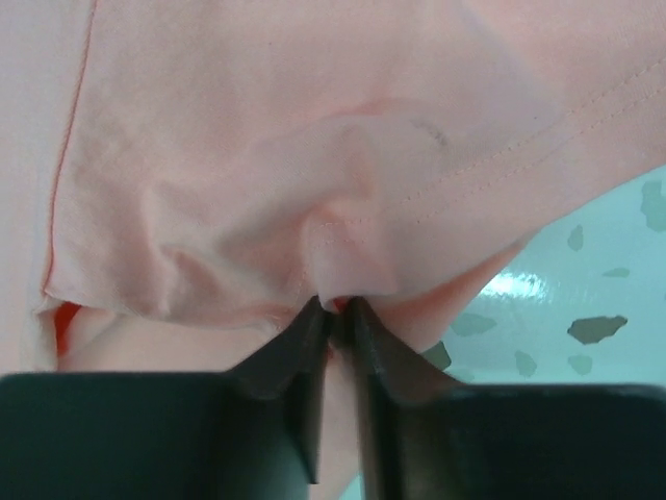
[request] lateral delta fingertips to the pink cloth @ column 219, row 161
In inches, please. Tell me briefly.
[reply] I'd say 1.8 inches to the left.
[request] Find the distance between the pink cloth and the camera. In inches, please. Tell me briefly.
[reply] Close to 6.1 inches.
